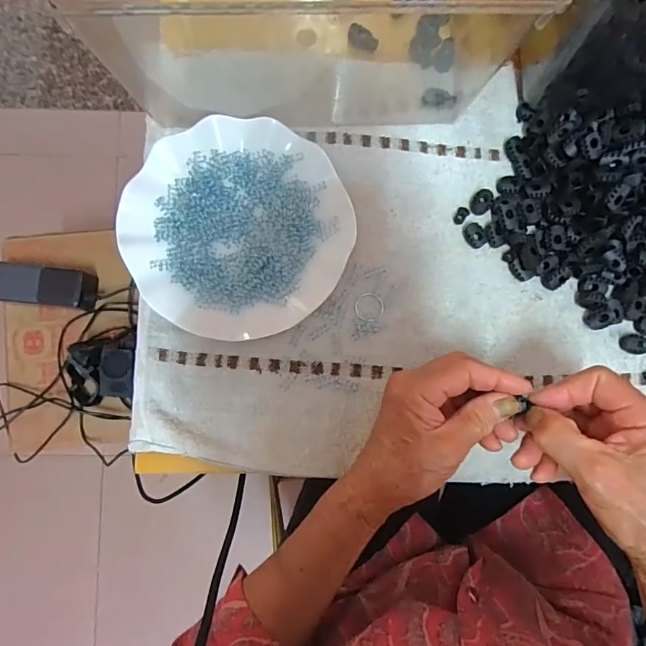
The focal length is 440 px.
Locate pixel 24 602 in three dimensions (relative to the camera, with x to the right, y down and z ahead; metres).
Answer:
(-0.778, 0.727, 1.139)

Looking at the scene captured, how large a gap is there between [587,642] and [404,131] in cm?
46.8

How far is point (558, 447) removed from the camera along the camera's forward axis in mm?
267

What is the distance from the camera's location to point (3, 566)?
1.131 meters

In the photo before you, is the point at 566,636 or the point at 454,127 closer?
the point at 566,636

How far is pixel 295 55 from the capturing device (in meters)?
0.405

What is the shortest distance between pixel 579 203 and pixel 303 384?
277mm

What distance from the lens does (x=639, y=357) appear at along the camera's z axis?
380 mm

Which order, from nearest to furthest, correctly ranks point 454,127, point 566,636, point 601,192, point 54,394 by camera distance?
point 566,636
point 601,192
point 454,127
point 54,394

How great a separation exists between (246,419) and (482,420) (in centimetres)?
18.6

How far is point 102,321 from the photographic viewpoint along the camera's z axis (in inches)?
25.54

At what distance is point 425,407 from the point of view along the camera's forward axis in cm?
28.8

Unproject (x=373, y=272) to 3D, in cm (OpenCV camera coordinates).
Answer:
(4.4, -4.4, 38.0)

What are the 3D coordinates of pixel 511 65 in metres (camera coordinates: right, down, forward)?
(0.170, -0.232, 0.395)

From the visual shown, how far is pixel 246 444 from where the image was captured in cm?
36.2

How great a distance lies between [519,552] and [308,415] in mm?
246

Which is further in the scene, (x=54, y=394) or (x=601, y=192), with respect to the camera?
(x=54, y=394)

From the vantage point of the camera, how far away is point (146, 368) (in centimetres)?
36.6

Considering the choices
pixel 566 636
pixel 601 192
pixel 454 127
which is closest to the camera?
pixel 566 636

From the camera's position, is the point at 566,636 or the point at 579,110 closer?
the point at 566,636

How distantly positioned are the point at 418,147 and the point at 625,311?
22.9 centimetres

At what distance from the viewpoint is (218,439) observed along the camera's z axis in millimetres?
360

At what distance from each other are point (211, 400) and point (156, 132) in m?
0.241
